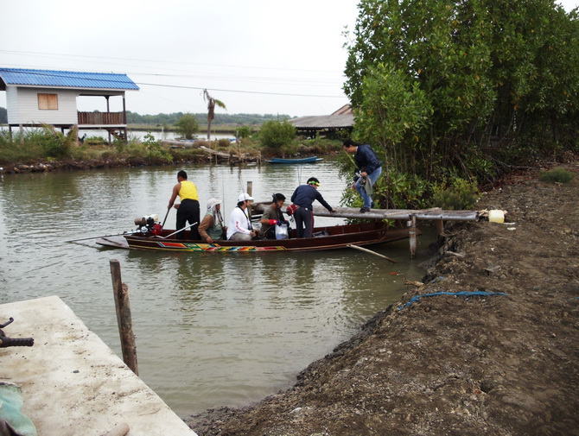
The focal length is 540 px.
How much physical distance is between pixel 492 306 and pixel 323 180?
2448 cm

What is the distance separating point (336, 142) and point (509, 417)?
5079 centimetres

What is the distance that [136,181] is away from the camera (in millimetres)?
30281

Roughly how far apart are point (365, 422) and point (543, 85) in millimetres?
16662

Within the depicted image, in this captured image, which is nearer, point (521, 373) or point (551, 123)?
point (521, 373)

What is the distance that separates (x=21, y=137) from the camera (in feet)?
118

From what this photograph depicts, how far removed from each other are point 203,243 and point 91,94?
30331 mm

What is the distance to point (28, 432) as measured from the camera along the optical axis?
12.0 ft

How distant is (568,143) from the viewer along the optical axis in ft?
73.7

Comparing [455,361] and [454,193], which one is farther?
[454,193]

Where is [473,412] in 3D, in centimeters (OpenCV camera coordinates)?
(150, 158, 443)

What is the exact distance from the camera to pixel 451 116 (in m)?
15.0

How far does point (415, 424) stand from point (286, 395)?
1.86 m

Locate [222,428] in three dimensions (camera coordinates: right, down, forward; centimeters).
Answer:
(-65, 203, 524)

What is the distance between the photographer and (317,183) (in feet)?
44.0

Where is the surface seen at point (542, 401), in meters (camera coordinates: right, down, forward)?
(2.10, 1.53, 4.51)

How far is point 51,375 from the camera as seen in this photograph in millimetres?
4793

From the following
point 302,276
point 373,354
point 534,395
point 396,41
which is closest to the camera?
point 534,395

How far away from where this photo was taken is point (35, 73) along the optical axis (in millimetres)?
37531

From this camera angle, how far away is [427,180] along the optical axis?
15.7 m

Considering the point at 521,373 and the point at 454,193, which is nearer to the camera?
the point at 521,373

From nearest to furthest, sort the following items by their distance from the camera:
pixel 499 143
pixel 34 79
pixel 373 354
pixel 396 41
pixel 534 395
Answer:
1. pixel 534 395
2. pixel 373 354
3. pixel 396 41
4. pixel 499 143
5. pixel 34 79

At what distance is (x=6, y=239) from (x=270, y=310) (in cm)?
992
